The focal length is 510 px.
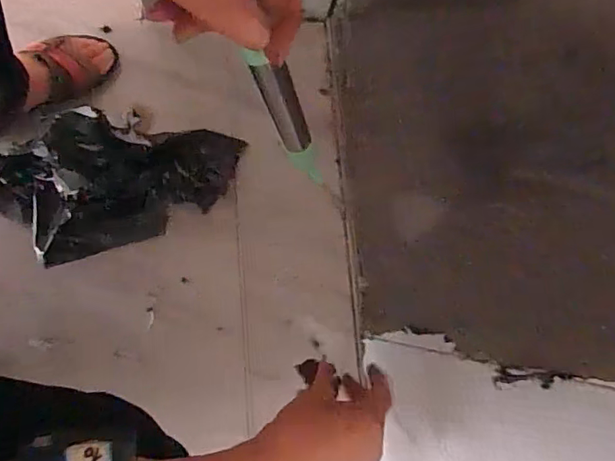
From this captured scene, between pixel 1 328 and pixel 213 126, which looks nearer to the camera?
pixel 1 328

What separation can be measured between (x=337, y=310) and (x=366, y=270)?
0.06 meters

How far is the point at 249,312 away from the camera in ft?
2.10

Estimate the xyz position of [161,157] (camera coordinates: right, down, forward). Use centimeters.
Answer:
(-19.1, -9.5, 63.6)

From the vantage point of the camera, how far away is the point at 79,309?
24.17 inches

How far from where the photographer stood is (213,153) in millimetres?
656

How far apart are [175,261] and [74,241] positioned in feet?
0.43

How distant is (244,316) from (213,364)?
0.228 feet

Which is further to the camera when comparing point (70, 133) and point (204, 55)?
point (204, 55)

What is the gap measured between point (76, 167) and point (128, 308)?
190mm

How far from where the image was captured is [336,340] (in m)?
0.62

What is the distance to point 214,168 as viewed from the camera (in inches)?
25.60

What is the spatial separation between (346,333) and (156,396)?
0.786ft

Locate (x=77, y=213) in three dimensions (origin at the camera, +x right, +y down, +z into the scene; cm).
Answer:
(-27.6, -2.0, 57.5)

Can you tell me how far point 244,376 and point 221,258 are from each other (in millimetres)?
148

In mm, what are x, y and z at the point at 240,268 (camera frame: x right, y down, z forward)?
(-88, 49, 654)

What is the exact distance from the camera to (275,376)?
61.5 centimetres

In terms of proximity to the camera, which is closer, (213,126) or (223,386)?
(223,386)

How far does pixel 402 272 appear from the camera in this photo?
0.63 metres

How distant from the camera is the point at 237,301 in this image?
0.65 m

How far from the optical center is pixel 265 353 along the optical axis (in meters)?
0.63
